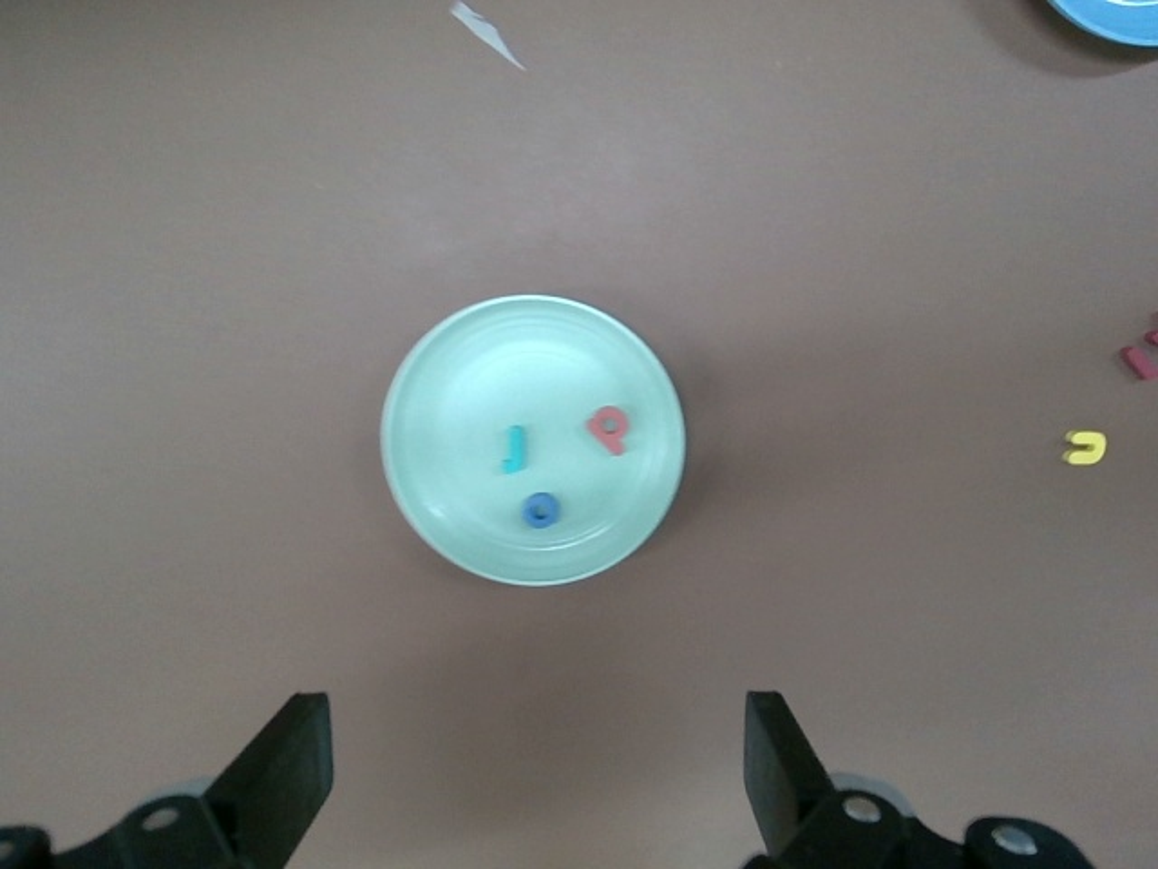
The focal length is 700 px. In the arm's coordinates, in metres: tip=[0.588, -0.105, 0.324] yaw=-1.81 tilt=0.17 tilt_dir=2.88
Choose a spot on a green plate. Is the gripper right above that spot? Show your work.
Green plate: at (532, 420)
Spot straight below the gripper: (571, 413)
Offset right in the image ~ -0.026 m
Offset up in the image ~ -0.004 m
Image right, in the arm's axes = (cos(yaw), sin(yaw)) = (cos(-1.81), sin(-1.81)) = (-0.237, -0.972)
Image up, in the arm's axes = (-sin(yaw), cos(yaw)) = (0.972, -0.237)
Move = offset right * image right + offset up * image up = -0.026 * (-0.237, -0.972) + (-0.004) * (0.972, -0.237) = (0.002, 0.026) m
Target = tip + move = (0.588, -0.105) + (0.002, 0.026) = (0.590, -0.079) m
Length of the move = sqrt(0.002**2 + 0.026**2) = 0.026 m
Lined up (within 0.02 m)? 0.026 >= 0.02, so no
